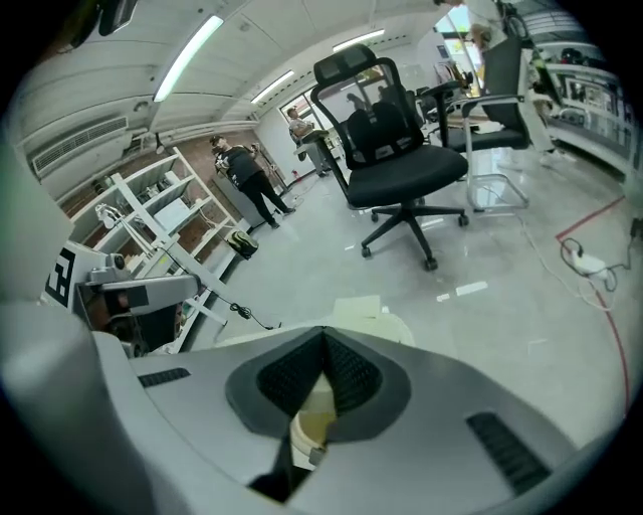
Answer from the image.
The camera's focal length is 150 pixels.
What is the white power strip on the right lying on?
It is lying on the shiny floor, near a red line.
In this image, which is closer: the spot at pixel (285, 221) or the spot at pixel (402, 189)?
The spot at pixel (402, 189)
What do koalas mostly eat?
Eucalyptus leaves
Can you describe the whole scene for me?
This is a wide fisheye view of a bright indoor workspace with a shiny pale floor and long ceiling lights. Chairs stand in the middle and to the right, with white shelves on the left and people in the background. The grey body and dark jaws of a gripper fill the bottom of the view.
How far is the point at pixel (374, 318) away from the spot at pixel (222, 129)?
4.80 metres
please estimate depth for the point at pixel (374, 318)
0.26 metres
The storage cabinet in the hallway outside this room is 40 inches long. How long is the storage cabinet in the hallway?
The storage cabinet in the hallway is 40 inches long.
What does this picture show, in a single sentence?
It shows a gripper's view of a room with office chairs, white shelving, cables on the floor and people standing further back.
